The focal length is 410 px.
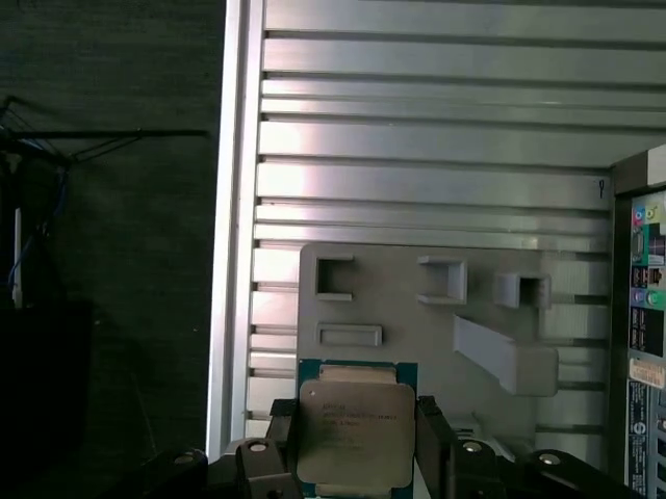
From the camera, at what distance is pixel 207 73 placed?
4.115 ft

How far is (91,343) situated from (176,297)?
0.30 m

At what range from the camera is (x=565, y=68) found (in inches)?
15.08

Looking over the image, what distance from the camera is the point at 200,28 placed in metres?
1.26

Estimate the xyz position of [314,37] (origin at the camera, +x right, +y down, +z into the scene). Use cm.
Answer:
(-1.5, -20.6, 39.2)

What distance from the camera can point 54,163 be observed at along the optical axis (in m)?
1.11

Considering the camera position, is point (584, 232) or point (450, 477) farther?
point (584, 232)

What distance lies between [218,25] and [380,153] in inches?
44.75

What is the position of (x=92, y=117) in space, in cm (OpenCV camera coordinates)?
(-74.2, -42.2, 127.0)

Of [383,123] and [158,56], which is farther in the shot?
[158,56]

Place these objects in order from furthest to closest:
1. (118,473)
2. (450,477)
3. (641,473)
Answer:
(118,473) > (641,473) > (450,477)

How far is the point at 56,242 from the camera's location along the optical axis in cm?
125.0

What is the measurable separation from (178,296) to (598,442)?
110.4 centimetres

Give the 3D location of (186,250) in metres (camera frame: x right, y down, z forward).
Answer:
(-0.431, -0.011, 1.234)

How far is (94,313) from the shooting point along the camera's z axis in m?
1.24

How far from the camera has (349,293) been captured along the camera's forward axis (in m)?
0.38

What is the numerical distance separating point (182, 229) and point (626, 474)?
3.799 ft

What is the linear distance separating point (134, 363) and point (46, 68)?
96.3 centimetres

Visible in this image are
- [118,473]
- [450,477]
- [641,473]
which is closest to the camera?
[450,477]

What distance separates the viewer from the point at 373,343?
1.198 ft

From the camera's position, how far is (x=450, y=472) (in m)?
0.10

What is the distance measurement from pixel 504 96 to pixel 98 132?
3.396 ft

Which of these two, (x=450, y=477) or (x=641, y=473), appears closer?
(x=450, y=477)
